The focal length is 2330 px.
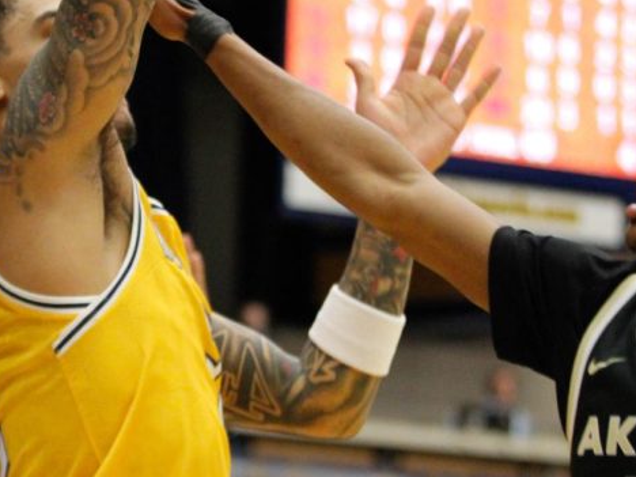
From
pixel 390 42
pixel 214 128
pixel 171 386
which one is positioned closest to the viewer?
pixel 171 386

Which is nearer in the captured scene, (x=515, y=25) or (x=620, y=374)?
(x=620, y=374)

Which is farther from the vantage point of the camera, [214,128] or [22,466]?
[214,128]

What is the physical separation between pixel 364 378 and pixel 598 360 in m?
0.59

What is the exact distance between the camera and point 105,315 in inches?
127

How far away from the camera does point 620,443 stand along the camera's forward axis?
3.39m

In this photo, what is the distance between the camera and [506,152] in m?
13.9

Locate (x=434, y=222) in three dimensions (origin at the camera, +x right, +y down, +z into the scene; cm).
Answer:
(18, -3, 358)

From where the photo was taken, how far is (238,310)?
69.9ft

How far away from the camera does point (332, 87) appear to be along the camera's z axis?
1325cm

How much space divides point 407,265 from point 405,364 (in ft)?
60.2

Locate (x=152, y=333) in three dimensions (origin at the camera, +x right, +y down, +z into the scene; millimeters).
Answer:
(-232, 134, 3275)

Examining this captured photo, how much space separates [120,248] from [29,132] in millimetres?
224

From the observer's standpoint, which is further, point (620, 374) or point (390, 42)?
point (390, 42)

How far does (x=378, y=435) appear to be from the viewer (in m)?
14.7

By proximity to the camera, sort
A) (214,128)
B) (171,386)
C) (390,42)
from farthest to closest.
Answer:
(214,128), (390,42), (171,386)

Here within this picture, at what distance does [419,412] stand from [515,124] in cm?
847

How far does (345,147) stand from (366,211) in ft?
0.34

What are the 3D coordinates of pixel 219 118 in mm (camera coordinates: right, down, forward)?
(-960, -1166, 22703)

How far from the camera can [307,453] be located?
14.6 meters

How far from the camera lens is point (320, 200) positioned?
13479mm

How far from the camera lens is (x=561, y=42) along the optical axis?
14.2 meters

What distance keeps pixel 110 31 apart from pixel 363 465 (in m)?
11.5
